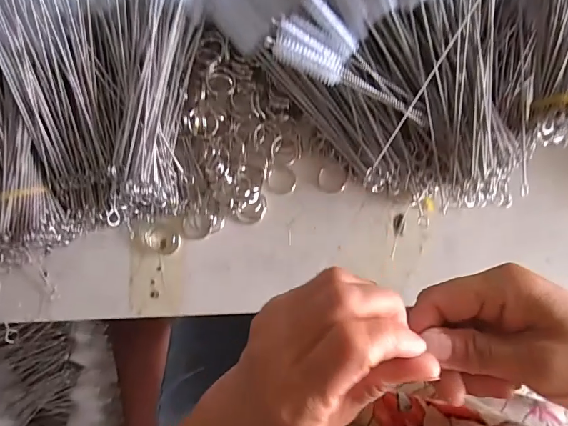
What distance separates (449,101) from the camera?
296 mm

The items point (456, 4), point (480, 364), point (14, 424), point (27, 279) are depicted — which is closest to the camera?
point (480, 364)

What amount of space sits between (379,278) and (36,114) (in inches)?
11.48

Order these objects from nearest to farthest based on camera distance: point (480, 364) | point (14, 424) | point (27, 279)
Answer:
point (480, 364)
point (27, 279)
point (14, 424)

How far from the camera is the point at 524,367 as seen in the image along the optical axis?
0.183m

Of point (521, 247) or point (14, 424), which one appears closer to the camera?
point (521, 247)

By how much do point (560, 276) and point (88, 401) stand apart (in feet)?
2.058

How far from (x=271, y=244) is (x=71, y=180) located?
0.166m

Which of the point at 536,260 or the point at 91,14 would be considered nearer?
the point at 91,14

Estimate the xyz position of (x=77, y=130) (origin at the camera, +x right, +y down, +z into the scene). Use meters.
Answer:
(-0.159, -0.063, 0.314)

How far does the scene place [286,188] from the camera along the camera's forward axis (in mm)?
346

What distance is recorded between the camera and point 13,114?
1.000 ft

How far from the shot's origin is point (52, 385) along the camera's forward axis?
0.651 meters

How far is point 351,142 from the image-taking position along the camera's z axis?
0.322 m

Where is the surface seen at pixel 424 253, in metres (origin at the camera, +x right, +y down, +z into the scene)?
(0.116, 0.033, 0.338)

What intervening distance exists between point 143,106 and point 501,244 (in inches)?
12.12

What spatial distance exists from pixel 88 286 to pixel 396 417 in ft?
0.835

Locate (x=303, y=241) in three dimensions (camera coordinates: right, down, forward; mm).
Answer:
(16, 24, 340)

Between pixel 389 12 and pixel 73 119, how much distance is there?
24.7cm

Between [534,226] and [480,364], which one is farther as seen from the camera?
[534,226]

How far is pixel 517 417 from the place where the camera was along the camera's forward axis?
26.4 centimetres

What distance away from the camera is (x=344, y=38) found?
0.291 metres

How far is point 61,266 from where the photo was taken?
338 mm
